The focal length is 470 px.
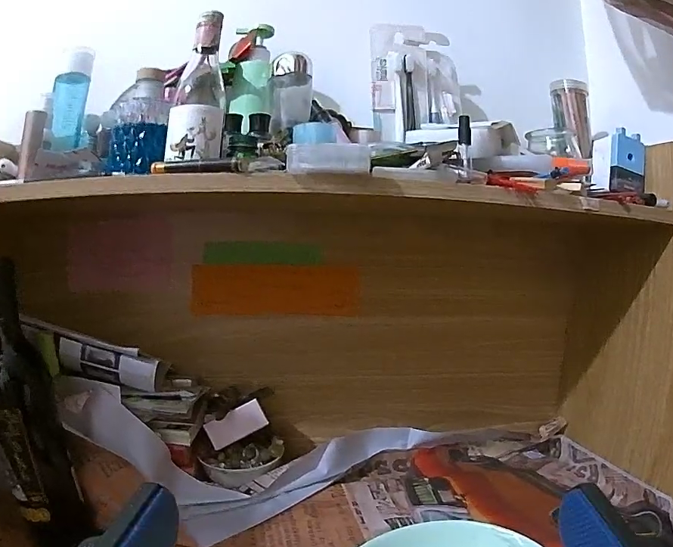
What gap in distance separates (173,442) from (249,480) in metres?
0.096

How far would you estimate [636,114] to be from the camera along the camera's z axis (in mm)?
515

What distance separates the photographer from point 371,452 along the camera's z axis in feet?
1.929

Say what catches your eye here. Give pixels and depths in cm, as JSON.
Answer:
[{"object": "cluttered shelf", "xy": [294, 184], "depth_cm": 35.6}, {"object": "dark wine bottle", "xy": [19, 418], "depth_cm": 31.6}]

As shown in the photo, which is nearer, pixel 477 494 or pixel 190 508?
pixel 190 508

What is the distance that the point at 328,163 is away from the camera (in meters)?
0.345

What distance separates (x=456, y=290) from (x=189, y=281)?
34.4 centimetres

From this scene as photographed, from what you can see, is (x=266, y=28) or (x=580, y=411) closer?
(x=266, y=28)

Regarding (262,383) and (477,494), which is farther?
(262,383)

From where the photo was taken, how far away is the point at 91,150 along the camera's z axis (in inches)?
14.87

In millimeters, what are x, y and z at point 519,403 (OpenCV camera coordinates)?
(268, 185, 624)

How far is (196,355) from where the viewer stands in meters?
0.565

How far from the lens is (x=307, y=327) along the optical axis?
1.910 feet

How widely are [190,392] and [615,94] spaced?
69.7cm

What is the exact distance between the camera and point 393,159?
0.392 metres

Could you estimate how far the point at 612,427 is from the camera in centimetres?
48.8

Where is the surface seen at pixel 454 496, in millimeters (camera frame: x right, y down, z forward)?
(137, 258, 486)

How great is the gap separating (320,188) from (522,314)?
39.4 cm
